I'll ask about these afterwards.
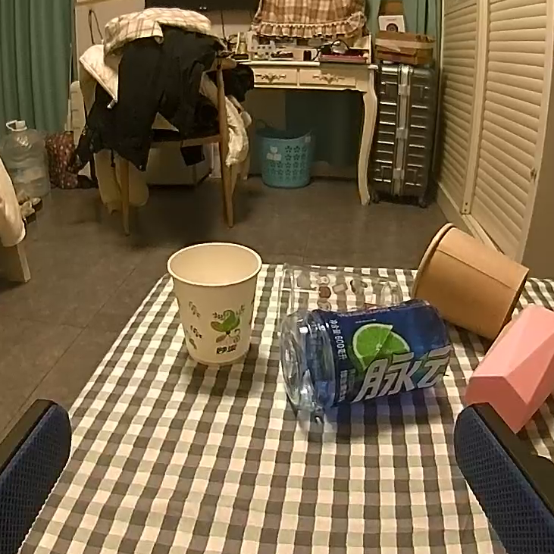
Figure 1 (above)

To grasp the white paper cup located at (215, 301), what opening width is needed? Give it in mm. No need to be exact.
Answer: 61 mm
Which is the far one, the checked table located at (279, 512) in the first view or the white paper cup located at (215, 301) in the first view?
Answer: the white paper cup
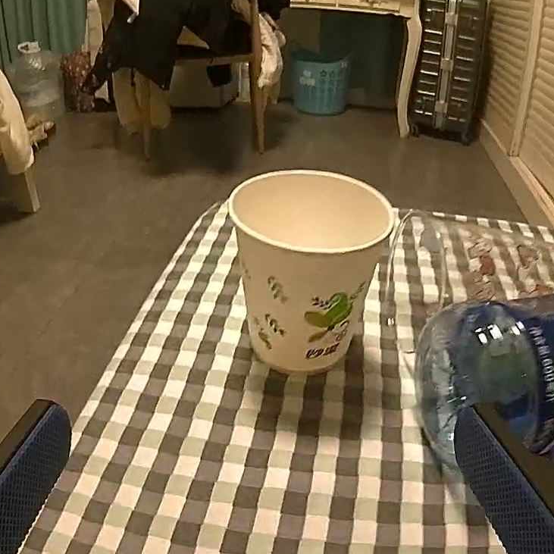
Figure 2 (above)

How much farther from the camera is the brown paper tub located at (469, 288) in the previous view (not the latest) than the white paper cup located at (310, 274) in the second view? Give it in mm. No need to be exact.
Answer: 184 mm
